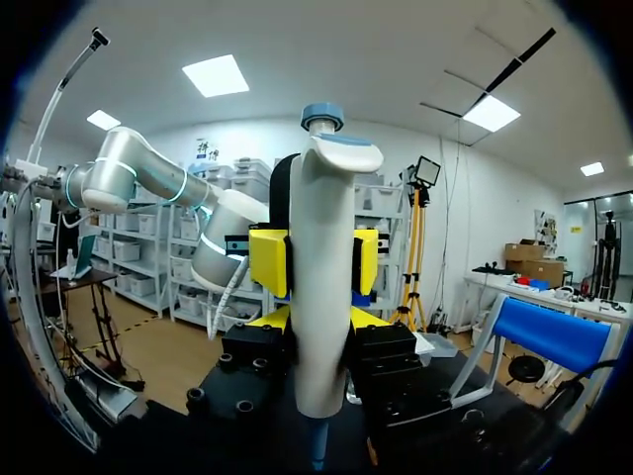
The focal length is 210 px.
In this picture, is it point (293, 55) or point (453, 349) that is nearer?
point (453, 349)

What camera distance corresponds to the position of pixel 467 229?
7.676ft

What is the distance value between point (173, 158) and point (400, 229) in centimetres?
316.3

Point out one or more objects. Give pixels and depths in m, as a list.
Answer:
- pipette (321, 276): 0.073 m

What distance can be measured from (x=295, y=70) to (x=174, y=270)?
7.718ft

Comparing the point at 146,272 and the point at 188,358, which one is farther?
the point at 146,272

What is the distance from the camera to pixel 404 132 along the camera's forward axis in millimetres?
2387

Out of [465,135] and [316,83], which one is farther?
[465,135]

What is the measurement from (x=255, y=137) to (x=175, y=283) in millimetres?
2064

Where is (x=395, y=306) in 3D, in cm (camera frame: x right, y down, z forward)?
(68.4, 68.7, 175.1)

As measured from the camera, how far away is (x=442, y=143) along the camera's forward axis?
2.387 metres

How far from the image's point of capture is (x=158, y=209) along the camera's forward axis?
177.6 centimetres

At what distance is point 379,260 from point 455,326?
1667 millimetres

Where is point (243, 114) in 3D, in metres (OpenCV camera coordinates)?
(-1.018, -1.549, 2.314)

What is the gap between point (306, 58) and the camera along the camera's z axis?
1368mm

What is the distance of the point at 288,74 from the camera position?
1.598 meters

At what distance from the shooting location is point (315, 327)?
0.075 metres

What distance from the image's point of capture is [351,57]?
1.315 meters
